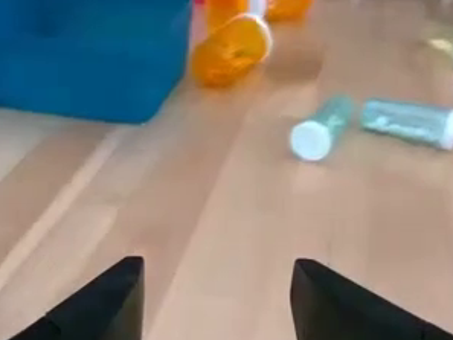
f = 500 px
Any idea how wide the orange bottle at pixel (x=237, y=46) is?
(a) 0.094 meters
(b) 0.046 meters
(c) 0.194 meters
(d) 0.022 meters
(b)
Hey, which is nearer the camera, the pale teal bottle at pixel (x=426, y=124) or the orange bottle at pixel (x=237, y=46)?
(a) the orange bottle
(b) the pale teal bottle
(b)
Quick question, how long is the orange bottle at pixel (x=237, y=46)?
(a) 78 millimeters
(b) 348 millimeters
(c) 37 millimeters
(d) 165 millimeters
(a)
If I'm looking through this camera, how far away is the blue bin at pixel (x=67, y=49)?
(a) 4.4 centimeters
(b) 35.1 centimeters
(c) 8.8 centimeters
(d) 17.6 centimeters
(b)
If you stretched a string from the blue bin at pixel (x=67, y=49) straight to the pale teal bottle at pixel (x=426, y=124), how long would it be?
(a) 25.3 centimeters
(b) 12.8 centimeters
(a)
